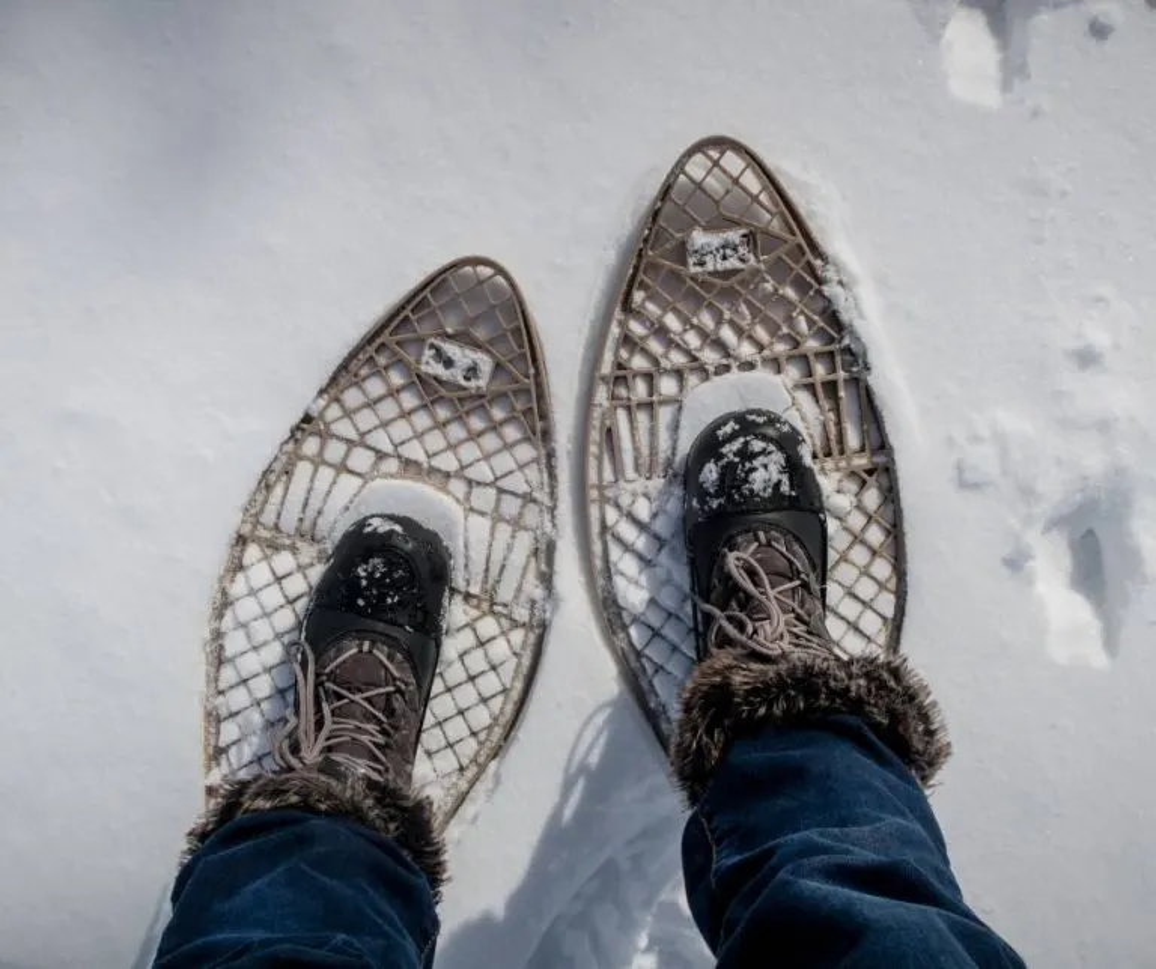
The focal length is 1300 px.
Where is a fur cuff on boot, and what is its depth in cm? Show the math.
Pixel: (803, 701)
Opposite edges: (682, 710), (938, 704)
Size in pixels = sqrt((938 - 682)^2 + (710 - 704)^2) = 256 px
Real size ≈ 16.7 cm
Distance from the camera = focal length * real size / size in pixels = 1300 * 16.7 / 256 = 84.8 cm
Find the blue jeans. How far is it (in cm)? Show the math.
Pixel: (747, 873)
Opposite edges: (175, 903), (946, 855)
Size in pixels = sqrt((946 - 175)^2 + (903 - 855)^2) = 772 px
Real size ≈ 46.5 cm
Distance from the camera = focal length * real size / size in pixels = 1300 * 46.5 / 772 = 78.3 cm
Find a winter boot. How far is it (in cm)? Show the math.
Pixel: (777, 610)
Opposite edges: (717, 420), (924, 784)
Size in pixels = sqrt((924 - 717)^2 + (784 - 420)^2) = 419 px
Real size ≈ 30.7 cm
Distance from the camera = focal length * real size / size in pixels = 1300 * 30.7 / 419 = 95.3 cm
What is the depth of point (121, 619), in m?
0.994
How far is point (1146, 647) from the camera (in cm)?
99.8
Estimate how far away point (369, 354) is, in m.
1.012
